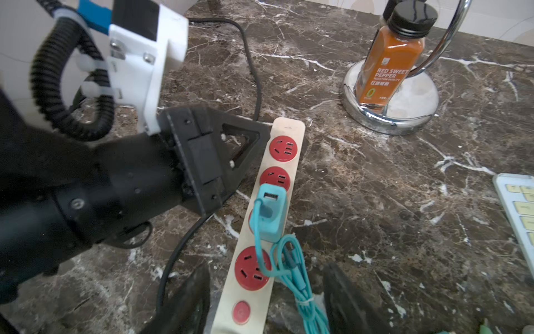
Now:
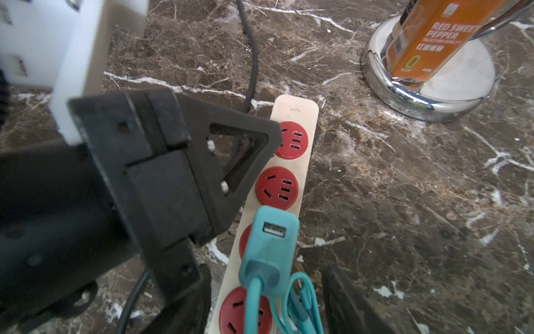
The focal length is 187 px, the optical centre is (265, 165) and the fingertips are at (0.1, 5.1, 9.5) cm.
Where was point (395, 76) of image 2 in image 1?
[362, 102]
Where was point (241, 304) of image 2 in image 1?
[250, 258]
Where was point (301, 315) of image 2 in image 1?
[292, 264]
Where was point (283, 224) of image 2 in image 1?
[276, 193]
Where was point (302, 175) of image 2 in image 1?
[292, 172]
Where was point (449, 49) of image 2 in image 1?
[394, 84]
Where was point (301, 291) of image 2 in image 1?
[292, 250]
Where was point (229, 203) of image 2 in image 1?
[234, 174]
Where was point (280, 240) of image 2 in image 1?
[274, 202]
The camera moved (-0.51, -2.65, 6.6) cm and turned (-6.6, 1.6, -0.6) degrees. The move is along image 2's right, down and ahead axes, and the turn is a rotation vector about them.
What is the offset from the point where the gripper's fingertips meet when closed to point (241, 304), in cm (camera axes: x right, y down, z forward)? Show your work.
Match in image 1: (250, 258)
Lens distortion: small
Corrected for the turn = (250, 258) rotated by (6.6, -1.6, 0.6) degrees = (245, 233)
Shift in y = 233 - 304 = -71 px
Pixels from centre = 233 - 165 = 68 px
Depth = (focal length × move down - pixels from centre × move ahead) / shift = (187 × (-2.65) - 68 × 6.6) / (-71) = (-495.55 - 448.8) / (-71) = -944.35 / (-71) = 13.3 cm
Right of the camera ≈ -1.7 cm
Down from the camera ≈ 9.3 cm
Offset = (right, down, depth) - fingertips = (-1.7, 9.3, 13.3) - (0.1, 5.1, 9.5) = (-1.8, 4.2, 3.8) cm
Is that point where the fingertips would close? no
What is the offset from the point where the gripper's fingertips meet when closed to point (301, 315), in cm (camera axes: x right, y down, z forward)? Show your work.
Match in image 1: (292, 264)
Lens distortion: small
Corrected for the turn = (292, 264) rotated by (6.6, -1.6, 0.6) degrees = (285, 238)
Shift in y = 238 - 315 = -77 px
Pixels from centre = 238 - 165 = 73 px
Depth = (focal length × move down - pixels from centre × move ahead) / shift = (187 × (-2.65) - 73 × 6.6) / (-77) = (-495.55 - 481.8) / (-77) = -977.35 / (-77) = 12.7 cm
Right of the camera ≈ 2.5 cm
Down from the camera ≈ 9.5 cm
Offset = (right, down, depth) - fingertips = (2.5, 9.5, 12.7) - (0.1, 5.1, 9.5) = (2.4, 4.4, 3.2) cm
Is that point where the fingertips would close? no
